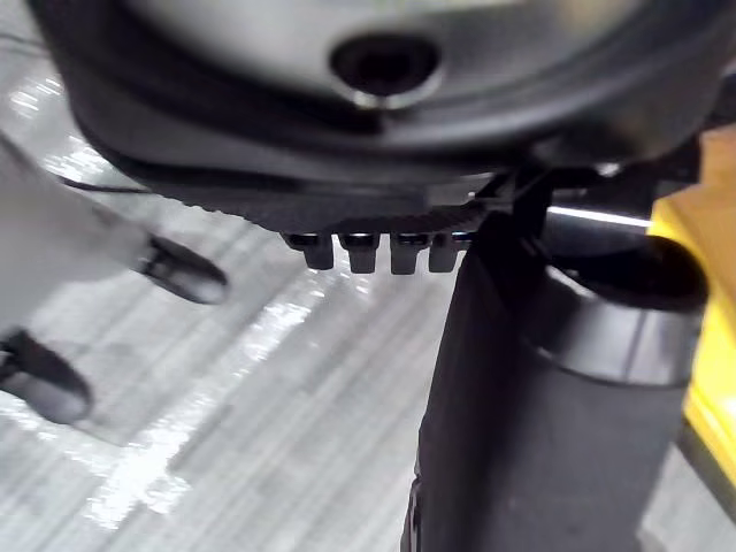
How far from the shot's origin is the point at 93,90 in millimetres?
43

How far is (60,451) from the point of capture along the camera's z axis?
21.31 inches

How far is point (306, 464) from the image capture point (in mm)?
626

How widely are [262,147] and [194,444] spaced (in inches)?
26.55

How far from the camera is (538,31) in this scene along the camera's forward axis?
0.04m

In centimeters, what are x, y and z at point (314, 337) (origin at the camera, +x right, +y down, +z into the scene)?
(-12.6, 7.8, 62.3)

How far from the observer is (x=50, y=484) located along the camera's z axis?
538 mm

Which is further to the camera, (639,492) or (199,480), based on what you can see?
(199,480)

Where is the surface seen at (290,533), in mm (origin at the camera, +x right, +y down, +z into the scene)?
(-169, 430, 622)

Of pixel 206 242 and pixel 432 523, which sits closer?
pixel 432 523

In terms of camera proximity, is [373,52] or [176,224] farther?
[176,224]

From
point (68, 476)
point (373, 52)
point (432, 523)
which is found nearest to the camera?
point (373, 52)

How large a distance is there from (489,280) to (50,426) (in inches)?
29.75

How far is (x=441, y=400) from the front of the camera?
0.07m

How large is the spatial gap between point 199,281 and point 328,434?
1.154 ft

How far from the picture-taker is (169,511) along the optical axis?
0.57 meters

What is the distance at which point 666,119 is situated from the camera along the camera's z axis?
44 millimetres

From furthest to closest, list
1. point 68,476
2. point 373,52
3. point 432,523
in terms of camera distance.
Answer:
point 68,476
point 432,523
point 373,52

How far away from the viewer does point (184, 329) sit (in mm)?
579

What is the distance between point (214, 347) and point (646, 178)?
25.27 inches

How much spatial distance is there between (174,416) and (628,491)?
67.7cm

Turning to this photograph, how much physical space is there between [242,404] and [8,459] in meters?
0.36

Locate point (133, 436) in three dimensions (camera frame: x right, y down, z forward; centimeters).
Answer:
(-41.0, 23.2, 56.4)
